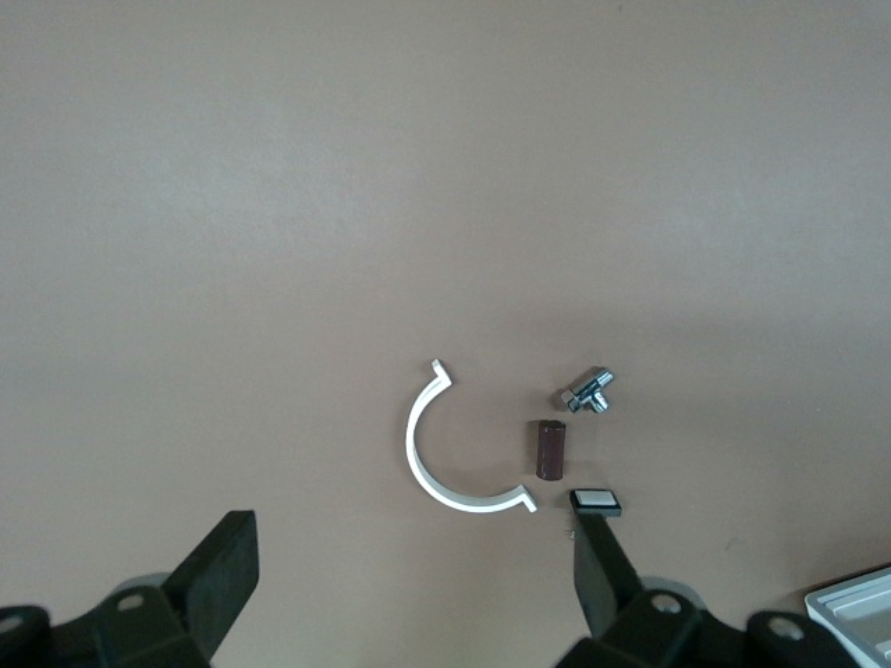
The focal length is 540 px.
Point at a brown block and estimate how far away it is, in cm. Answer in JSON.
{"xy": [553, 448], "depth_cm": 58.0}
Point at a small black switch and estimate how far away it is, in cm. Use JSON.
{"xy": [597, 503], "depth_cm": 59.1}
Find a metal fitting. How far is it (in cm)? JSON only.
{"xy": [592, 391], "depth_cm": 58.0}
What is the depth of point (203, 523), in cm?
61.7
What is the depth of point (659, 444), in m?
0.610
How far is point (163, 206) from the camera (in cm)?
55.8
